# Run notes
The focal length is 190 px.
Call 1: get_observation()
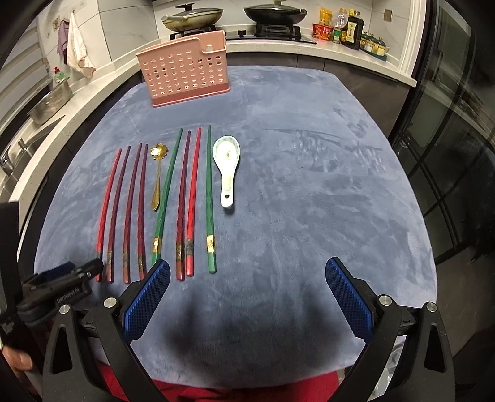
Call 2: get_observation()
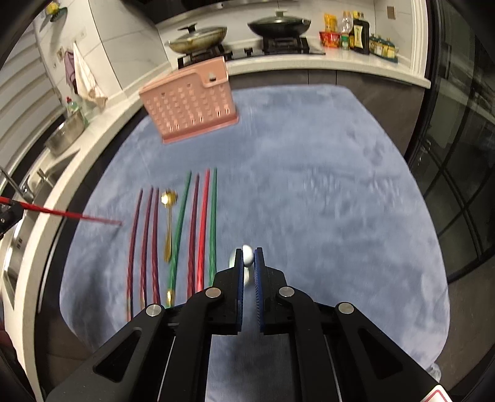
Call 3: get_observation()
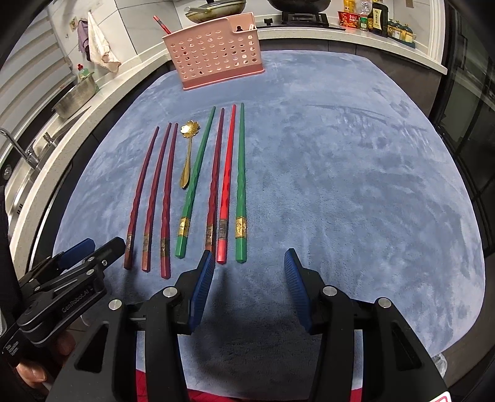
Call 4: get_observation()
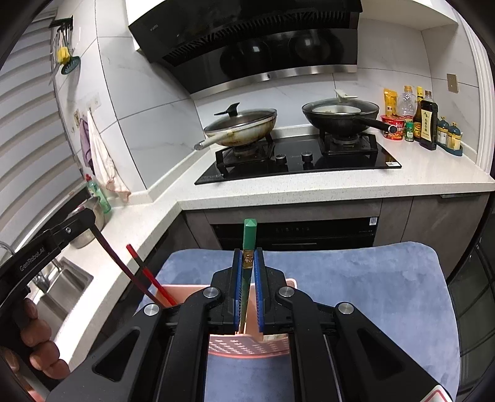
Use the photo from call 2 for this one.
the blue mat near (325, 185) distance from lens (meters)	0.259
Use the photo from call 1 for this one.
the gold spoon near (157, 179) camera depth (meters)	0.250
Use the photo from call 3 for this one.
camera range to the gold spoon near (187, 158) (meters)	0.231
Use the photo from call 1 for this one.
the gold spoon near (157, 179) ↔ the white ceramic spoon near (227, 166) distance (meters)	0.103
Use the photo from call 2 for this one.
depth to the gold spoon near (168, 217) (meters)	0.278
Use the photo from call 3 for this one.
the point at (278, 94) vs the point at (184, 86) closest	point at (278, 94)
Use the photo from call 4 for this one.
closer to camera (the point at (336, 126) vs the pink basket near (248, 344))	pink basket near (248, 344)
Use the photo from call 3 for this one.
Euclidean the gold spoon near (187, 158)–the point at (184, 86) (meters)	0.253
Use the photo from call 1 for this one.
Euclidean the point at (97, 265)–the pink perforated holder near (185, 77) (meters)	0.379
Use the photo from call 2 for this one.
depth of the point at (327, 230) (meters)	0.220
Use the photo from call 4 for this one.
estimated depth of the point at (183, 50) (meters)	0.594
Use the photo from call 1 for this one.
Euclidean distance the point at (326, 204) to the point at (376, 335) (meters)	0.186
